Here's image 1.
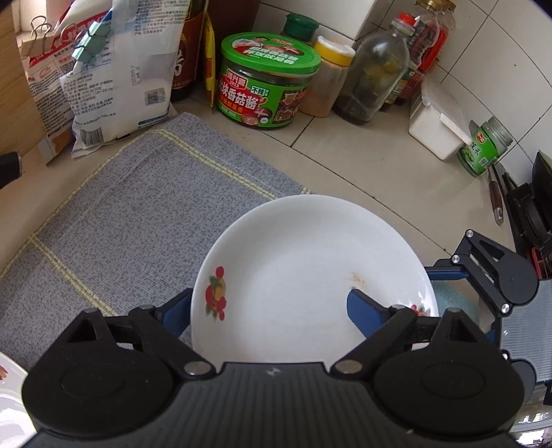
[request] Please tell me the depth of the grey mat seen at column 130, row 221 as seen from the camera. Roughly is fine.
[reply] About 0.17 m from the camera.
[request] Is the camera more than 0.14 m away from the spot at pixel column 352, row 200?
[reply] yes
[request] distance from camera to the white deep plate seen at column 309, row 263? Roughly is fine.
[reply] 0.18 m from the camera.
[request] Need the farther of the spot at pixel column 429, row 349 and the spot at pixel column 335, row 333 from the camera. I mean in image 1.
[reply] Probably the spot at pixel column 335, row 333.
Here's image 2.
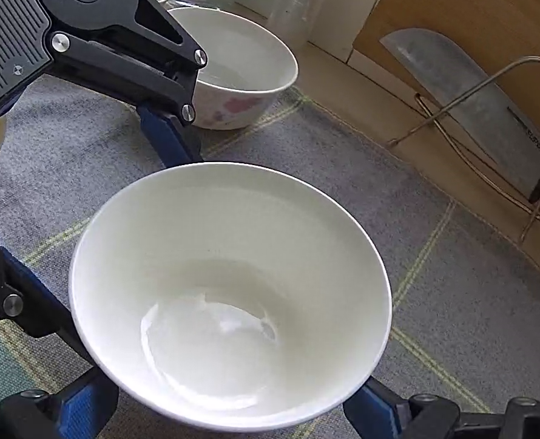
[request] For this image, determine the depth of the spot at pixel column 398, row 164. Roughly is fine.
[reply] 0.37 m.
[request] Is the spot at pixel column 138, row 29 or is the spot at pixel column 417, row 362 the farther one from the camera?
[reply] That would be the spot at pixel column 417, row 362.
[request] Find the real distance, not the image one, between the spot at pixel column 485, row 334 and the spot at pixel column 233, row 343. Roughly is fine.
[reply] Approximately 0.20 m.
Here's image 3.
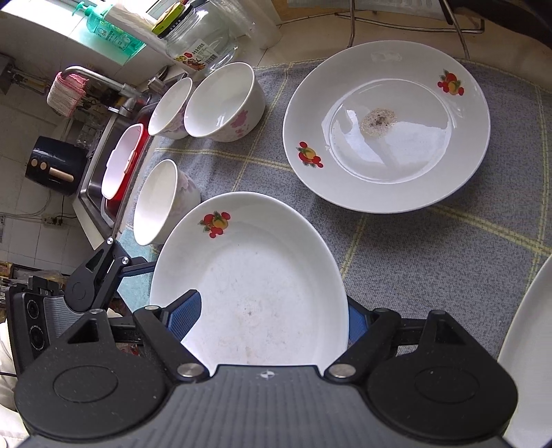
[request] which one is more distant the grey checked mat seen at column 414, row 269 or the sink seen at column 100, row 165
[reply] The sink is further away.
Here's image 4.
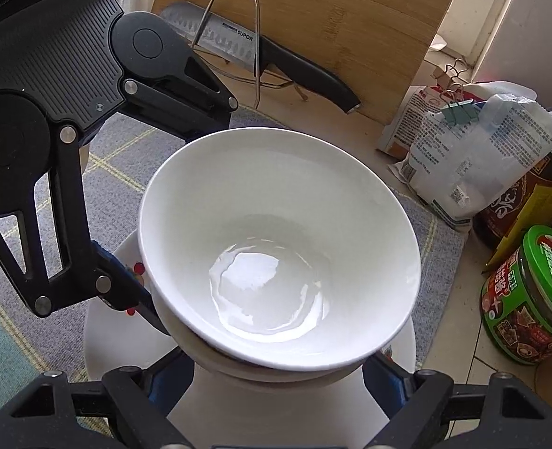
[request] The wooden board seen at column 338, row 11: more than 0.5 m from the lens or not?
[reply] no
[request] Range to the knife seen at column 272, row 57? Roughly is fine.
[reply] About 0.35 m.
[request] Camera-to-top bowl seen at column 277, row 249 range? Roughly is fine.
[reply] About 0.16 m from the camera.
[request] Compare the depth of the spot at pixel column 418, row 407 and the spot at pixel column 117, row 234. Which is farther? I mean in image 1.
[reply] The spot at pixel column 117, row 234, I'd say.
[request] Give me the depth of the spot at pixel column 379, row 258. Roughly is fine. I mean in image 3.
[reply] Its depth is about 0.18 m.
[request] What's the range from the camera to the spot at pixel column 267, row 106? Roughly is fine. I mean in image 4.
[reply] I'd say 0.41 m.
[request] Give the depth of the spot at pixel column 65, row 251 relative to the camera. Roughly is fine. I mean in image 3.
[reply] 1.50 m or so.
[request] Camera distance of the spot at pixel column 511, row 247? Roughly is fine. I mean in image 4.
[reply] Close to 0.27 m.
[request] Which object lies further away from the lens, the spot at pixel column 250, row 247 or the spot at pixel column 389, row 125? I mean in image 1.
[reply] That would be the spot at pixel column 389, row 125.
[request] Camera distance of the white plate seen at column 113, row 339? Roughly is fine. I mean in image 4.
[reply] That's 0.17 m.
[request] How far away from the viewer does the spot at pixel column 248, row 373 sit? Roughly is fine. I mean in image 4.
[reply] Roughly 0.09 m from the viewpoint.
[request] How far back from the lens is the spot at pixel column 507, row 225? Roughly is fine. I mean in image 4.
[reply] Its depth is about 0.29 m.
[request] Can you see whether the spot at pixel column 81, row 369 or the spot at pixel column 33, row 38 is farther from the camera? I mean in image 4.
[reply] My answer is the spot at pixel column 81, row 369.
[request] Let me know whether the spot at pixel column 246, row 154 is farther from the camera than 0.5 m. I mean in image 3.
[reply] no
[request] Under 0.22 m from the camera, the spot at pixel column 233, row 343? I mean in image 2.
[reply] yes
